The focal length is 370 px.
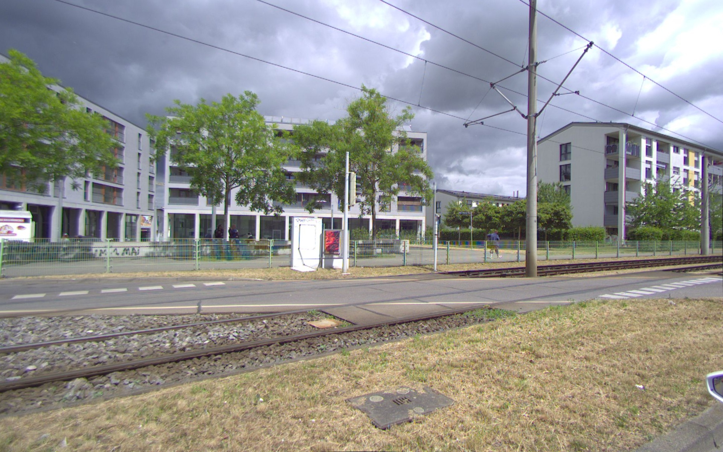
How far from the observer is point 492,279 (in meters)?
10.8

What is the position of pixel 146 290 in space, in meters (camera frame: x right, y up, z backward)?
(-4.77, -1.30, -8.13)

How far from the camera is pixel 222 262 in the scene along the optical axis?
14.4 meters

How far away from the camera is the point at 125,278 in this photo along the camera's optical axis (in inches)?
398

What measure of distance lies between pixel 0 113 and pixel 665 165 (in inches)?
2523

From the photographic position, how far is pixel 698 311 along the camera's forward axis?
6.26 m

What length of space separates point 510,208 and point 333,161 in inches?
782

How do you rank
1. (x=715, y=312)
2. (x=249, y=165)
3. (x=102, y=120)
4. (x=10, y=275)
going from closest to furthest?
(x=715, y=312), (x=10, y=275), (x=249, y=165), (x=102, y=120)

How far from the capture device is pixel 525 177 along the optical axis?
12702 millimetres

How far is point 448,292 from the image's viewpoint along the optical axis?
27.2ft

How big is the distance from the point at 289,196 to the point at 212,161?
14.0 feet

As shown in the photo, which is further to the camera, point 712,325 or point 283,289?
point 283,289

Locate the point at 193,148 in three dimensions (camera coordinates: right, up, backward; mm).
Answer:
(-6803, 3075, -14796)

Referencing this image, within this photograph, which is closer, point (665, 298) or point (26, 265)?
point (665, 298)

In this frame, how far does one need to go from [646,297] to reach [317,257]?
33.2 ft

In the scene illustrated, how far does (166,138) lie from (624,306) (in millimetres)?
17930

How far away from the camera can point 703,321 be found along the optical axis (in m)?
5.69

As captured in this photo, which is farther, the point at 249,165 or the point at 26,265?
the point at 249,165

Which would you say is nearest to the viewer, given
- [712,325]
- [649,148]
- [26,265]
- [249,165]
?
[712,325]

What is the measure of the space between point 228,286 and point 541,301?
6963 millimetres

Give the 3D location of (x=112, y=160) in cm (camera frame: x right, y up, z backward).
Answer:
(-1123, 293, -1652)

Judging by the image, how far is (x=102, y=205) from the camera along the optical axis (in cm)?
4719

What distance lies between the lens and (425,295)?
7936 mm
